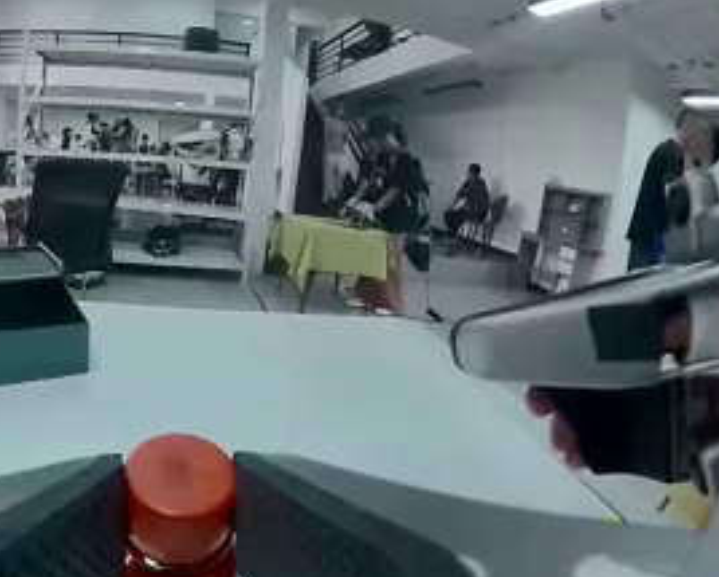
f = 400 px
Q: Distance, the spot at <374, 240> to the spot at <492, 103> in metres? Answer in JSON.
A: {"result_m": 4.00}
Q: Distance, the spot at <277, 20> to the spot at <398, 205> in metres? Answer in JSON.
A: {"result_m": 2.03}
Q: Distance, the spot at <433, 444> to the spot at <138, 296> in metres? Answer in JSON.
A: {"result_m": 2.74}
